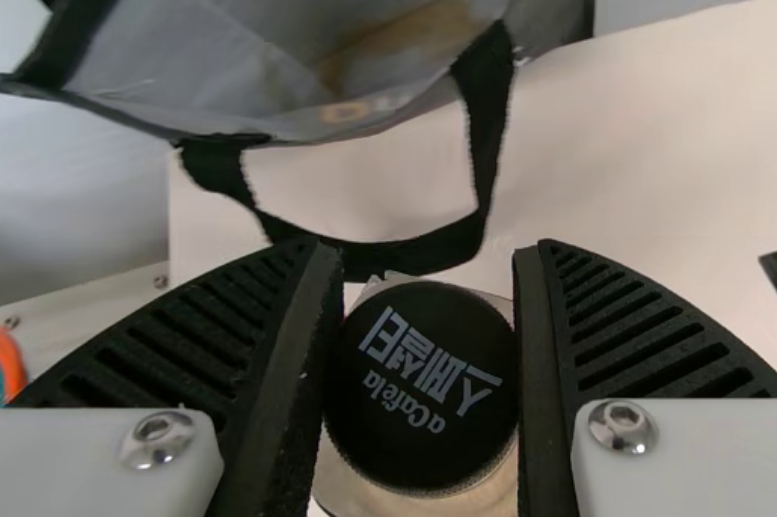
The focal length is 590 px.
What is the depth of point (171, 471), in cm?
6.3
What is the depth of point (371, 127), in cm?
24.5
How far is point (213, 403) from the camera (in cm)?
7.9
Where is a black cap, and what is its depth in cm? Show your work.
Pixel: (423, 368)
Endpoints: (421, 282), (421, 492)
Span in pixels = 492 - 282 = 210 px
True span ≈ 3.7 cm
Depth = focal length * true span / span in pixels = 590 * 3.7 / 210 = 10.4 cm
